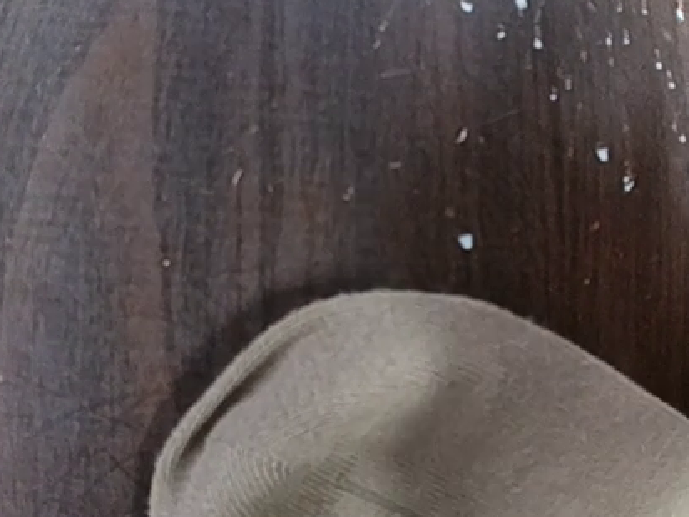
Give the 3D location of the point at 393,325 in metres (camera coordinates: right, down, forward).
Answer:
(0.009, 0.012, 0.101)

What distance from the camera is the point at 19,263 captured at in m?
0.094

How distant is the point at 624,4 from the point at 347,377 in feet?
0.393

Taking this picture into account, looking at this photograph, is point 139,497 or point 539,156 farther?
point 539,156

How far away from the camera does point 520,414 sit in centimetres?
10.0

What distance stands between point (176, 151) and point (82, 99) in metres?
0.023

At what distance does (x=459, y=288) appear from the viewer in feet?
0.355

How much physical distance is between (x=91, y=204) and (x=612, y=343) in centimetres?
11.1

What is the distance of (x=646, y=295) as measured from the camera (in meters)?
0.117

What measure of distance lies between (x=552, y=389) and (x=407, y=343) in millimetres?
30

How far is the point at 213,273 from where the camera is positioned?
100 millimetres

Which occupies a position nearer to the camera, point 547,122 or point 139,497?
point 139,497

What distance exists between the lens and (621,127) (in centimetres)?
12.1

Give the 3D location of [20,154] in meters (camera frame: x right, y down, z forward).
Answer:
(-0.063, -0.021, 0.096)

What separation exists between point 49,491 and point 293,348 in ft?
0.178

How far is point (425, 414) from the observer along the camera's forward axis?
99 millimetres

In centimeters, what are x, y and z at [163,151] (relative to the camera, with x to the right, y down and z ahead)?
(-3.4, -2.0, 10.1)

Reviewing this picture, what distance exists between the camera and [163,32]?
10.4cm

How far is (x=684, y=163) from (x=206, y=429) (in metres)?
0.127

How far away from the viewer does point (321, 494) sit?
9.5 centimetres
